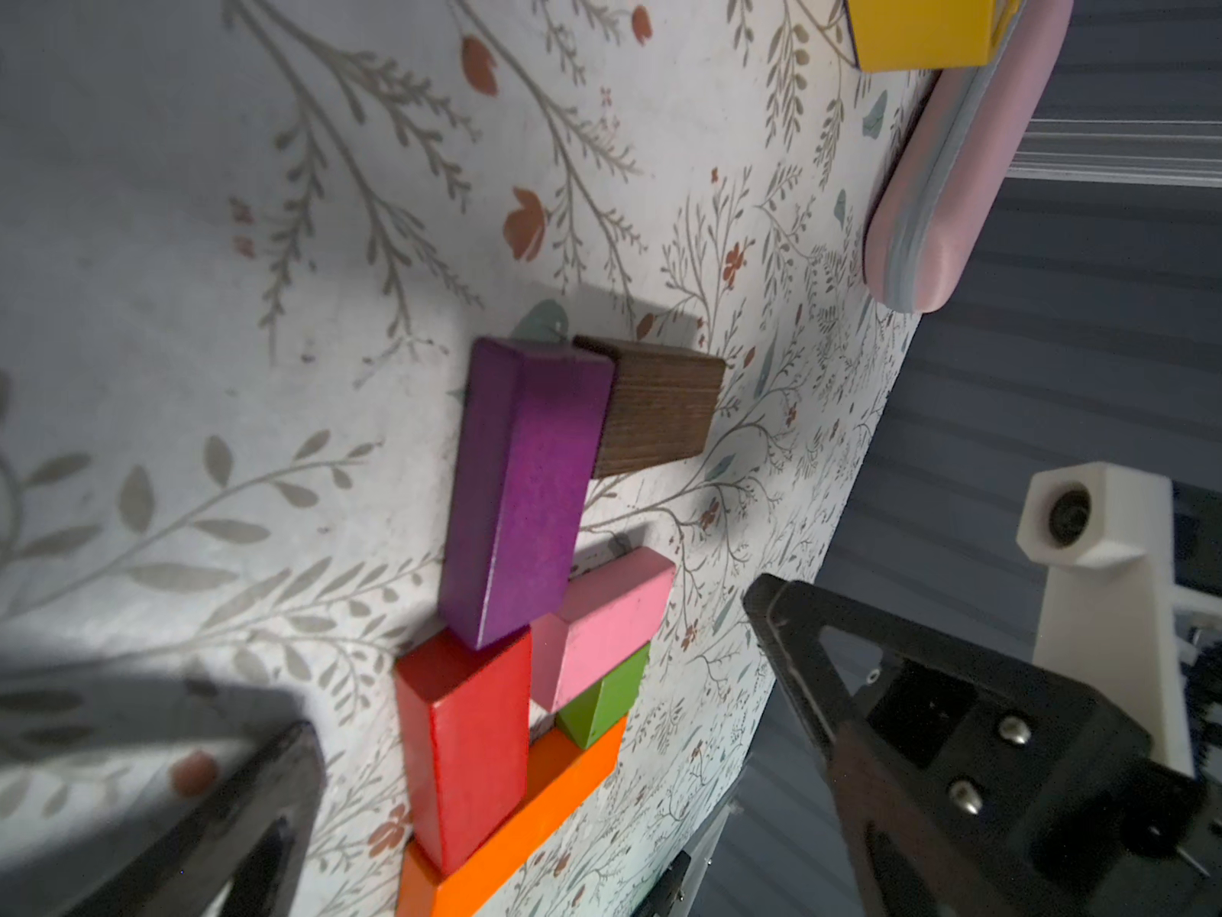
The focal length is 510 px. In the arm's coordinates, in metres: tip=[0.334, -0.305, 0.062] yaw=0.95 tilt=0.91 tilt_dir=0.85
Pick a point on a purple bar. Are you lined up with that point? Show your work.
Purple bar: pixel (523, 484)
Going straight down, the gripper lands at: (476, 665)
Gap right in the image ≈ 0.015 m
Gap up in the image ≈ 0.038 m
Image right, in the arm's axes = (cos(yaw), sin(yaw)) = (cos(0.95), sin(0.95)) = (0.582, 0.813)
Image up, in the arm's axes = (-sin(yaw), cos(yaw)) = (-0.813, 0.582)
Move = gap right * image right + gap up * image up = 0.015 * (0.582, 0.813) + 0.038 * (-0.813, 0.582) = (-0.022, 0.034) m
Target = tip + move = (0.334, -0.305) + (-0.022, 0.034) = (0.312, -0.271) m
Length of the move = sqrt((-0.022)^2 + 0.034^2) = 0.040 m
Lined up (within 0.02 m)? 0.040 >= 0.02, so no
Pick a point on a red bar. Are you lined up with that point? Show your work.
Red bar: pixel (464, 738)
Going straight down, the gripper lands at: (476, 665)
Gap right in the image ≈ -0.007 m
Gap up in the image ≈ -0.015 m
Image right, in the arm's axes = (cos(yaw), sin(yaw)) = (cos(0.95), sin(0.95)) = (0.582, 0.813)
Image up, in the arm's axes = (-sin(yaw), cos(yaw)) = (-0.813, 0.582)
Move = gap right * image right + gap up * image up = -0.007 * (0.582, 0.813) + (-0.015) * (-0.813, 0.582) = (0.008, -0.014) m
Target = tip + move = (0.334, -0.305) + (0.008, -0.014) = (0.342, -0.319) m
Length of the move = sqrt(0.008^2 + (-0.014)^2) = 0.016 m
Lined up (within 0.02 m)? 0.016 < 0.02, so yes
